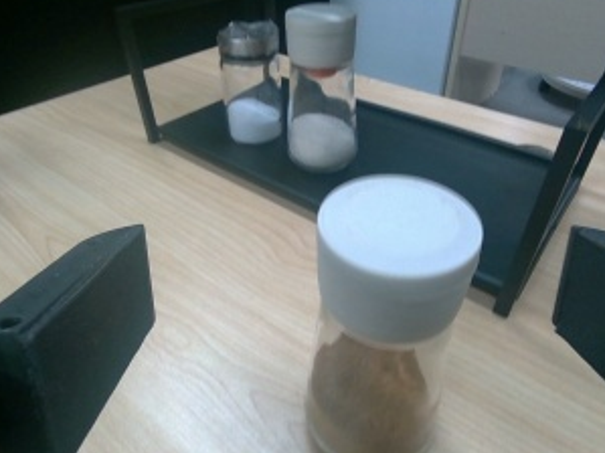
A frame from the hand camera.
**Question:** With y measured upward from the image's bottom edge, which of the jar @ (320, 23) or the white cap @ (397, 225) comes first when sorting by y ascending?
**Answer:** The white cap.

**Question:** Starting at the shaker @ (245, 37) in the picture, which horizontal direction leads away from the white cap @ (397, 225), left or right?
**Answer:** Left.

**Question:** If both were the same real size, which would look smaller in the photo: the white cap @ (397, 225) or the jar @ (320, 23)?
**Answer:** The jar.

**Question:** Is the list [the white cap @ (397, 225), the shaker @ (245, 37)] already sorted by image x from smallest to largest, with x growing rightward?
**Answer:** No.

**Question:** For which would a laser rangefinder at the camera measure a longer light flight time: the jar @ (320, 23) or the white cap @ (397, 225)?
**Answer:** The jar.

